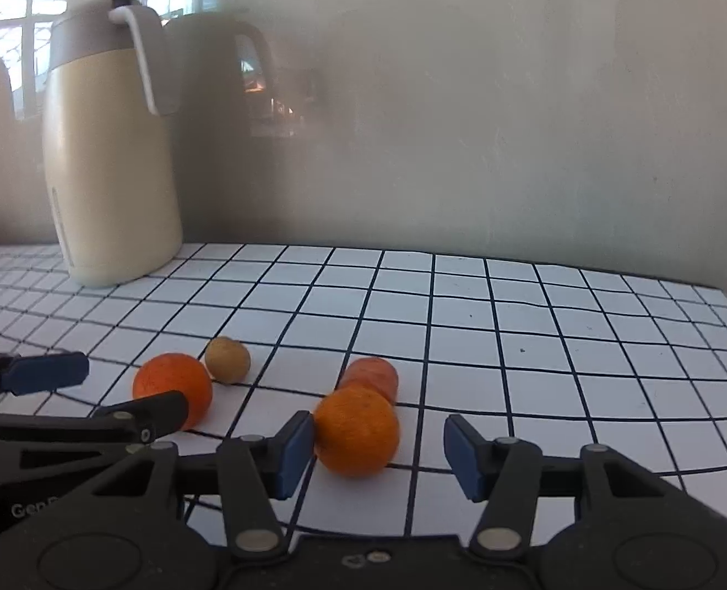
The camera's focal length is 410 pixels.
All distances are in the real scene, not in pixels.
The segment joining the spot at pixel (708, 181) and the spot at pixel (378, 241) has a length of 0.37 m.
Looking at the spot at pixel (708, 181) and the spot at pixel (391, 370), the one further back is the spot at pixel (708, 181).
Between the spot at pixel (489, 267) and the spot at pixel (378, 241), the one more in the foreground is the spot at pixel (489, 267).
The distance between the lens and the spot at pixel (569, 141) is 0.33 m.
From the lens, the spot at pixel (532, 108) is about 0.33 m away.
